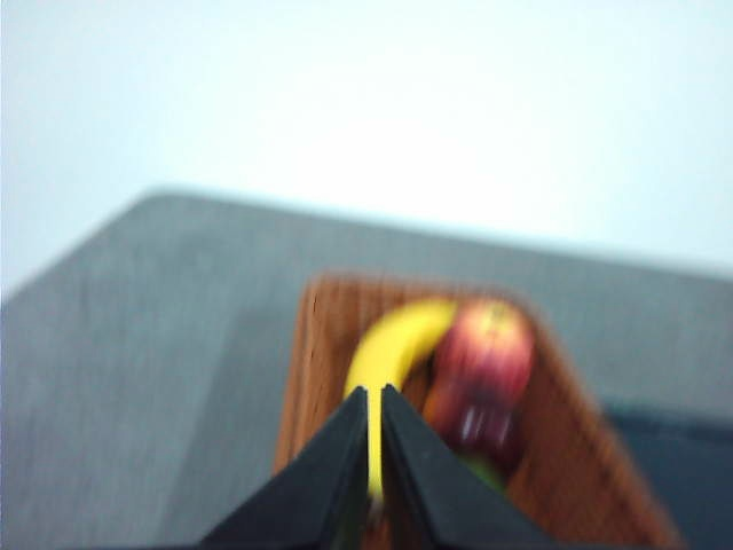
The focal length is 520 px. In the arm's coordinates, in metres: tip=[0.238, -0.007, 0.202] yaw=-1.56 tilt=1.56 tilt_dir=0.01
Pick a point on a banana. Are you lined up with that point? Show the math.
Banana: pixel (408, 332)
Where the gripper would land if lowered vertically: below the picture
Offset right in the picture ≈ 0.040 m
Offset up in the picture ≈ 0.254 m
Picture right, in the arm's axes = (cos(yaw), sin(yaw)) = (cos(-1.56), sin(-1.56)) = (0.011, -1.000)
Picture up, in the arm's axes = (-sin(yaw), cos(yaw)) = (1.000, 0.011)
Move = offset right * picture right + offset up * picture up = 0.040 * (0.011, -1.000) + 0.254 * (1.000, 0.011) = (0.254, -0.037) m
New position = tip + move = (0.238, -0.007) + (0.254, -0.037) = (0.492, -0.044) m
Distance to move = sqrt(0.254^2 + (-0.037)^2) = 0.257 m
Lined up (within 0.02 m)? 0.257 >= 0.02, so no
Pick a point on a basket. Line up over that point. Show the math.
Basket: pixel (576, 481)
Where the gripper would land if lowered vertically: below the picture
Offset right in the picture ≈ 0.138 m
Offset up in the picture ≈ 0.140 m
Picture right, in the arm's axes = (cos(yaw), sin(yaw)) = (cos(-1.56), sin(-1.56)) = (0.011, -1.000)
Picture up, in the arm's axes = (-sin(yaw), cos(yaw)) = (1.000, 0.011)
Move = offset right * picture right + offset up * picture up = 0.138 * (0.011, -1.000) + 0.140 * (1.000, 0.011) = (0.142, -0.136) m
New position = tip + move = (0.238, -0.007) + (0.142, -0.136) = (0.380, -0.143) m
Distance to move = sqrt(0.142^2 + (-0.136)^2) = 0.197 m
Lined up before moving (within 0.02 m)? 0.197 >= 0.02, so no
